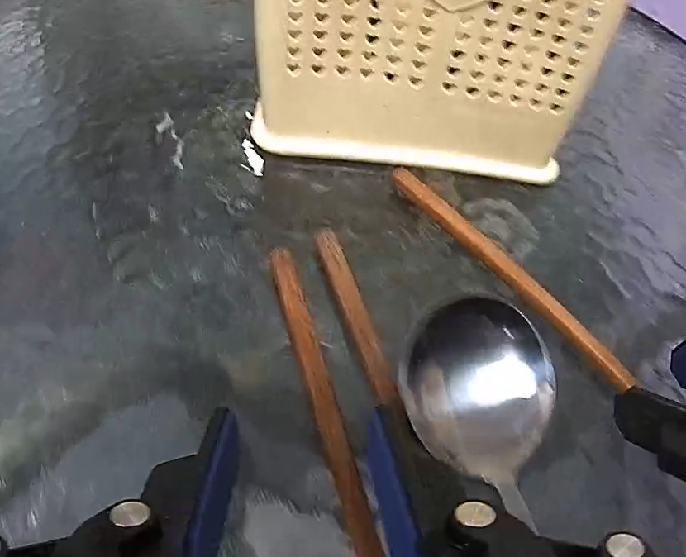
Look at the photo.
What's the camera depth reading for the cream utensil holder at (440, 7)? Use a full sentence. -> Seen from the camera, the cream utensil holder at (440, 7) lies at a depth of 0.150 metres.
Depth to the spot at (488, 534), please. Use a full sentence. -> In this image, the depth of the spot at (488, 534) is roughly 0.071 metres.
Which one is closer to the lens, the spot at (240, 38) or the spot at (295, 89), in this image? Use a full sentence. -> Between the spot at (240, 38) and the spot at (295, 89), the one that comes first in depth is the spot at (295, 89).
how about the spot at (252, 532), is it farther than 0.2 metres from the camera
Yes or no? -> No
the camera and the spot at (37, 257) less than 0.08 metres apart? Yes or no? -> No
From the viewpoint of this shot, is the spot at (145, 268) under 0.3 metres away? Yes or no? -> Yes
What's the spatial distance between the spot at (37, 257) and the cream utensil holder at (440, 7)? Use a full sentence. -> Measured point to point, the spot at (37, 257) and the cream utensil holder at (440, 7) are 0.165 metres apart.
